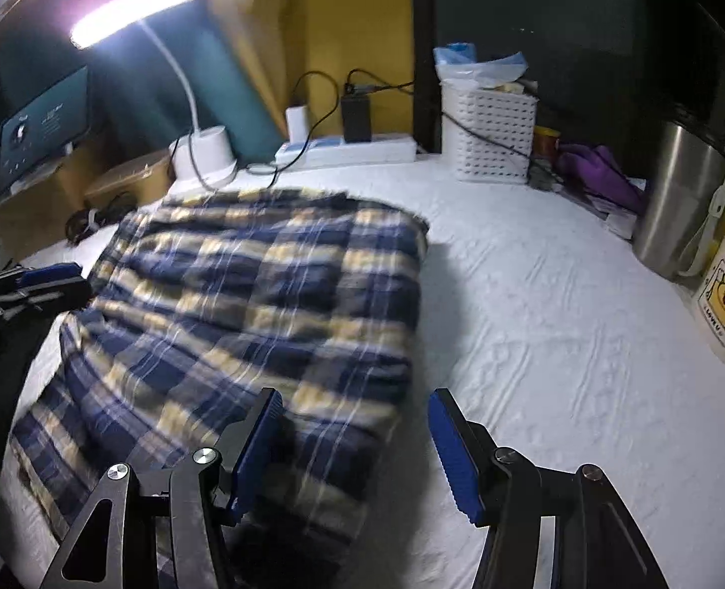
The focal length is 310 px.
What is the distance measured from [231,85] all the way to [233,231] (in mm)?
271

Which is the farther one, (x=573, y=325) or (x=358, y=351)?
(x=573, y=325)

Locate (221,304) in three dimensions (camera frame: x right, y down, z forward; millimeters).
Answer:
(-77, 5, 156)

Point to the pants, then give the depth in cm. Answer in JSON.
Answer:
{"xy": [258, 295], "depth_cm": 16.1}

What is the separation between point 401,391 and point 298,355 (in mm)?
49

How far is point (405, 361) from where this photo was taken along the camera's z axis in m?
0.136

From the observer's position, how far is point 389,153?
37.8cm

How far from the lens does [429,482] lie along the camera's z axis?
0.118 metres

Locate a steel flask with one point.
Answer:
(678, 195)

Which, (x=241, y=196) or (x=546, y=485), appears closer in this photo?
(x=546, y=485)

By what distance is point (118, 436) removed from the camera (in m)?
0.107

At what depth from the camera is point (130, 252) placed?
0.190 meters

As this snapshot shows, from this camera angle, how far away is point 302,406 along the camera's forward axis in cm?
12.0

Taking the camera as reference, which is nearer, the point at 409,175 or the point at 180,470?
the point at 180,470

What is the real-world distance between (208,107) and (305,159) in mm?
173

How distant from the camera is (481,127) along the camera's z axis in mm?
284

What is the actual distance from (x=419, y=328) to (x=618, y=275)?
0.198 metres

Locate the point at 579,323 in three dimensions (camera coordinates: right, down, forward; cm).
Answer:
(14.9, 1.7, 17.3)

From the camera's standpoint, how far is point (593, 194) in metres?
0.288
